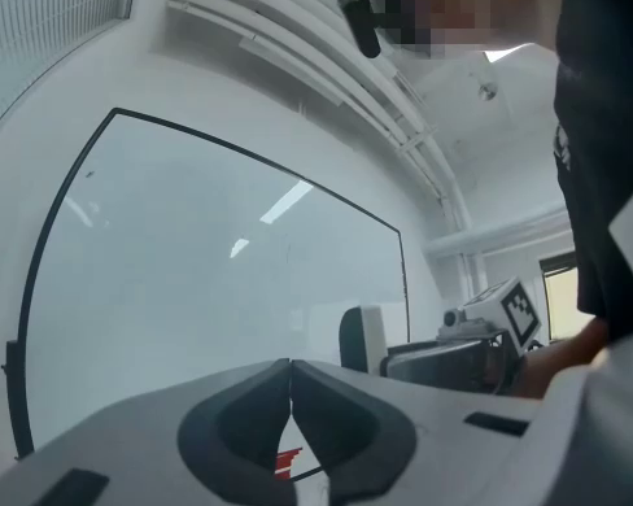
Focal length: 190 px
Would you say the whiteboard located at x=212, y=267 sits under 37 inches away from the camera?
yes
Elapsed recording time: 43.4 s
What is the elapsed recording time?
43.4 seconds
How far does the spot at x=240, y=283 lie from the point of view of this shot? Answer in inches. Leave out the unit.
16.5
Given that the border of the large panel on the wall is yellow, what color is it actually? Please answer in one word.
Black
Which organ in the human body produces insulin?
The pancreas
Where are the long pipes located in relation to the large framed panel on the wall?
The pipes run above the panel.
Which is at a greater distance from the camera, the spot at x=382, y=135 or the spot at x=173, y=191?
spot at x=382, y=135
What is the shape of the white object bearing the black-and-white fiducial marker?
A cube
